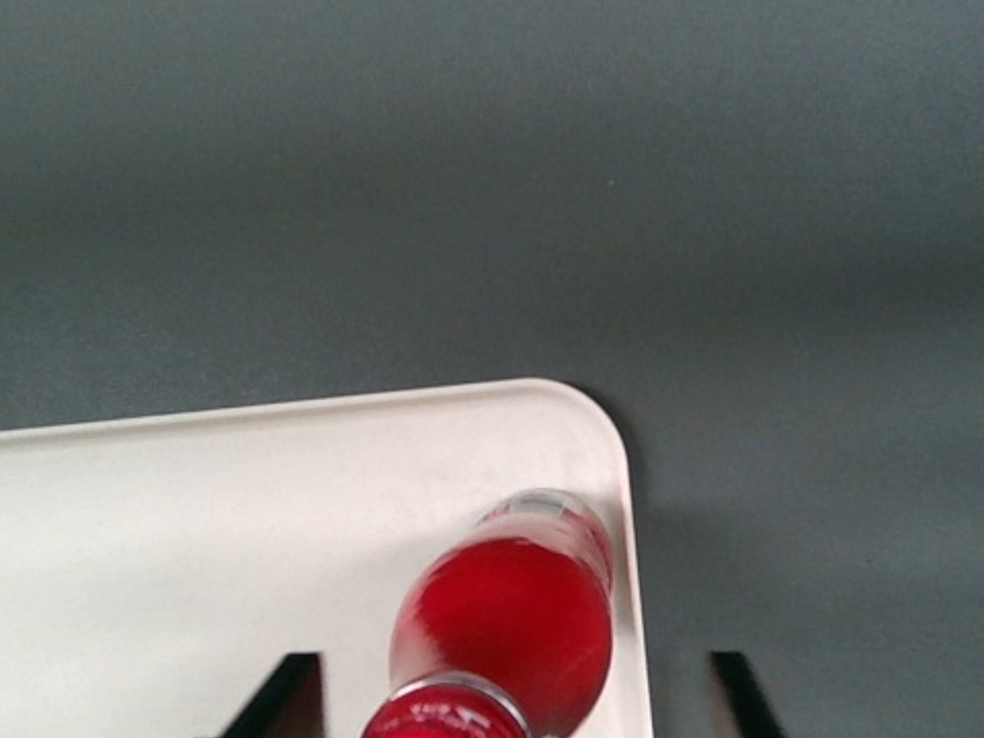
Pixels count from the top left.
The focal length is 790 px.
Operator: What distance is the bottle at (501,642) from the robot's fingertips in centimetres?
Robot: 0.8 cm.
